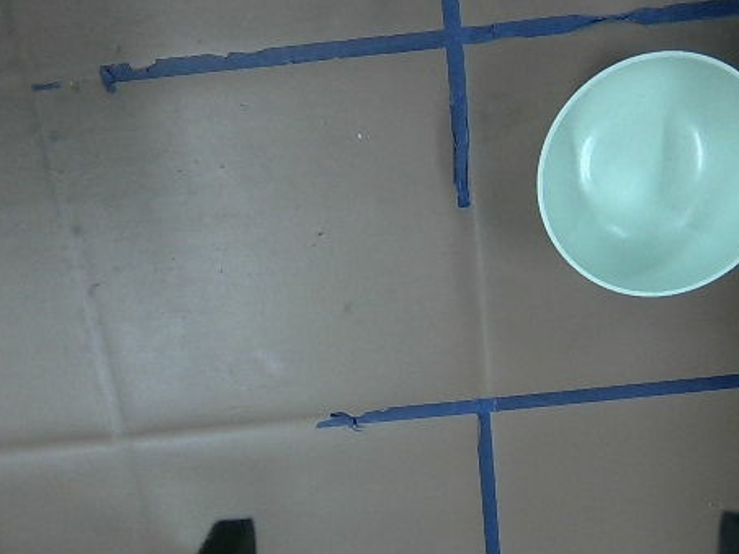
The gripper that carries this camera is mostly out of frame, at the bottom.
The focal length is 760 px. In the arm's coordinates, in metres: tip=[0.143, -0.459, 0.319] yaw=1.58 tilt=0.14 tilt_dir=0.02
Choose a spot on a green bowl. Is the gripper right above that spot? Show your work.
Green bowl: pixel (661, 157)
Spot straight below the gripper: (446, 235)
Offset right in the image ~ 0.129 m
Offset up in the image ~ 0.047 m
Image right, in the arm's axes = (cos(yaw), sin(yaw)) = (cos(1.58), sin(1.58)) = (-0.009, 1.000)
Image up, in the arm's axes = (-sin(yaw), cos(yaw)) = (-1.000, -0.009)
Move = offset right * image right + offset up * image up = 0.129 * (-0.009, 1.000) + 0.047 * (-1.000, -0.009) = (-0.048, 0.129) m
New position = tip + move = (0.143, -0.459) + (-0.048, 0.129) = (0.095, -0.330) m
Length of the move = sqrt((-0.048)**2 + 0.129**2) = 0.138 m
Lined up (within 0.02 m)? 0.138 >= 0.02, so no
